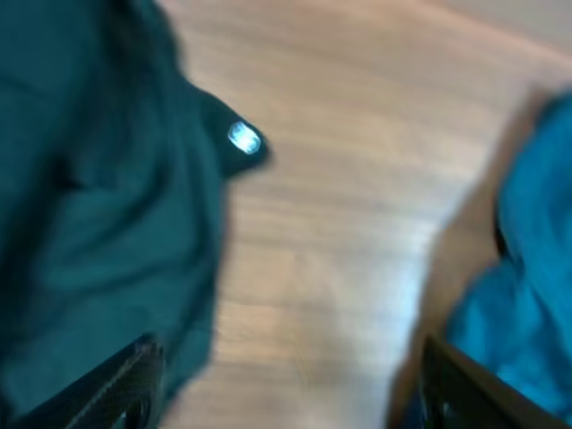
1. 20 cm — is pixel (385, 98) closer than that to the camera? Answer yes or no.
no
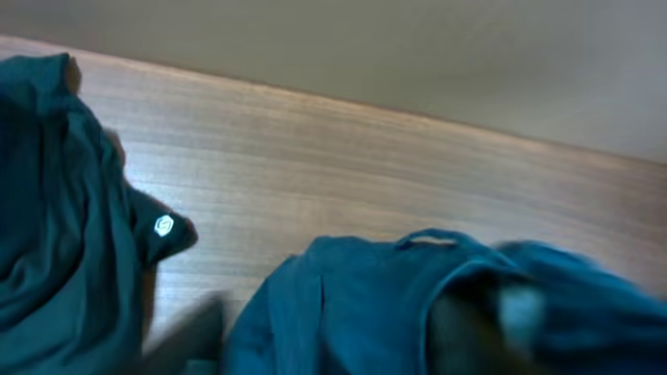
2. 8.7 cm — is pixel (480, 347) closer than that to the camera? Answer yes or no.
yes
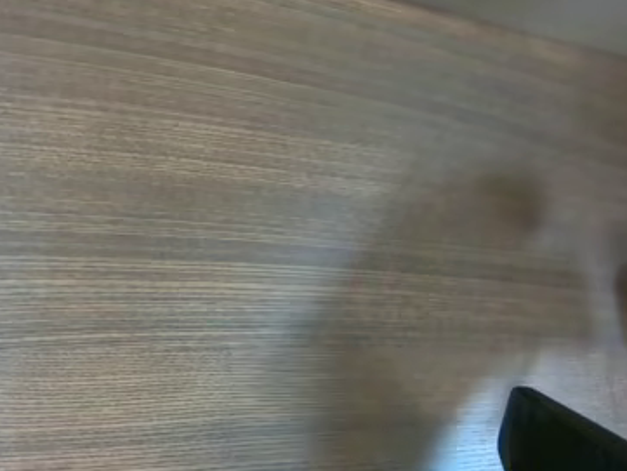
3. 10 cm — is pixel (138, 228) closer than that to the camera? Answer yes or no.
no
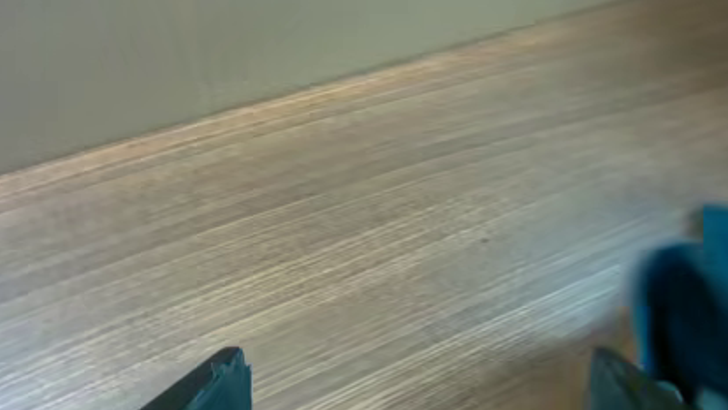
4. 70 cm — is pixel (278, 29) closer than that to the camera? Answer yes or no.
yes
